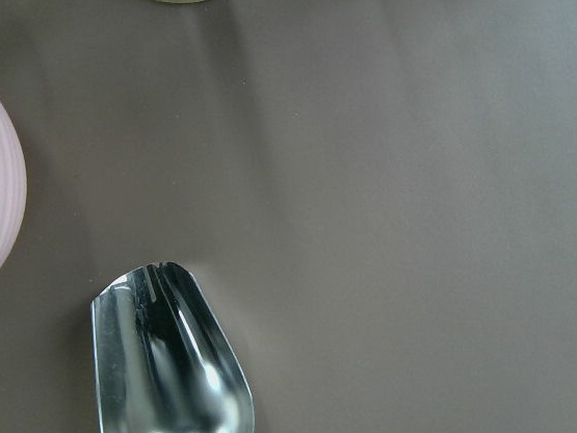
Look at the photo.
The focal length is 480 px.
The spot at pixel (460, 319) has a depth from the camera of 335 mm.
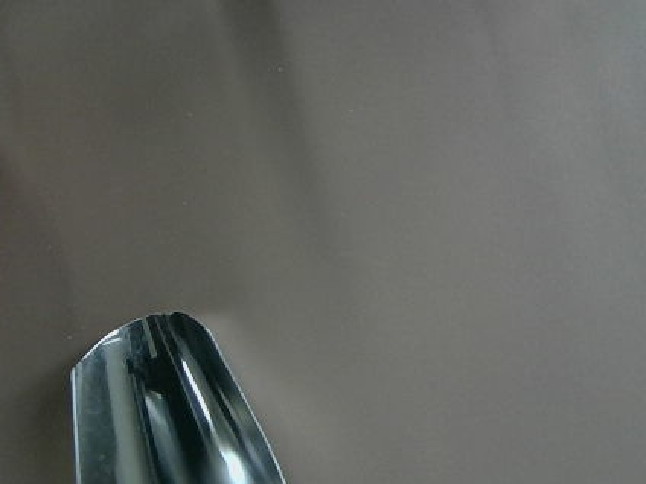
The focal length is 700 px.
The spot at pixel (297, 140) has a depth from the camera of 359 mm.
